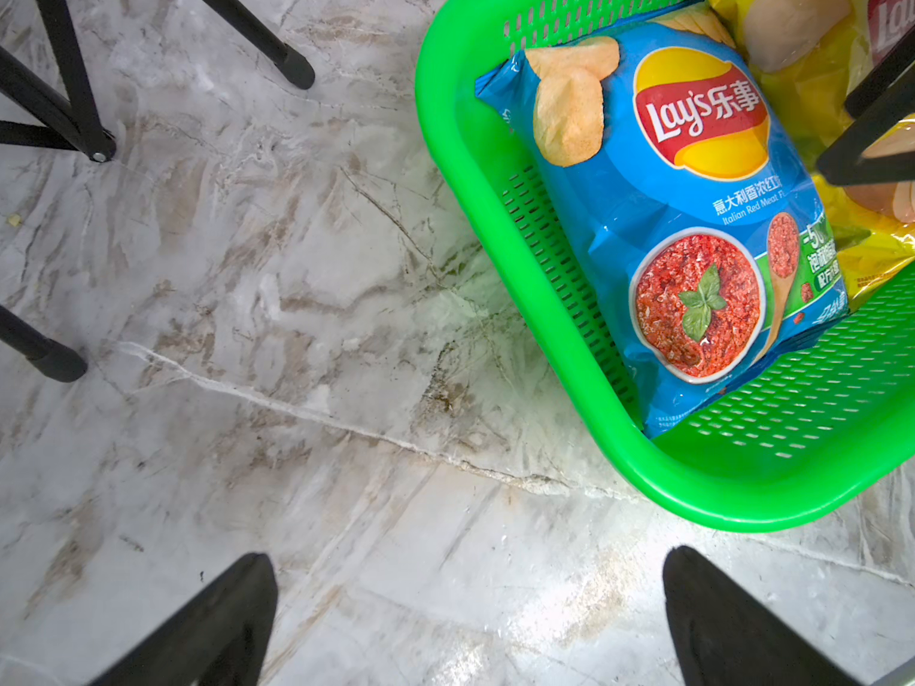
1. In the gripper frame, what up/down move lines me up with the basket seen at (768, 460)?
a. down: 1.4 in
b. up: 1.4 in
a
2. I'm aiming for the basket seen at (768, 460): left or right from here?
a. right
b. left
a
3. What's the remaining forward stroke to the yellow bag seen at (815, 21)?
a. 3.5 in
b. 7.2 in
b
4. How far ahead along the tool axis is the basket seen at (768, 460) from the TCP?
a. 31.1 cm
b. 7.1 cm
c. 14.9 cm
b
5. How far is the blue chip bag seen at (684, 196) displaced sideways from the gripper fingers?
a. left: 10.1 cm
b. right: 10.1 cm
b
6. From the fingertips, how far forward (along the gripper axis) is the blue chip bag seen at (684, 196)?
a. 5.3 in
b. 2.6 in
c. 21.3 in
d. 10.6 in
a
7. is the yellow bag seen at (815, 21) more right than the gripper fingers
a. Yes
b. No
a
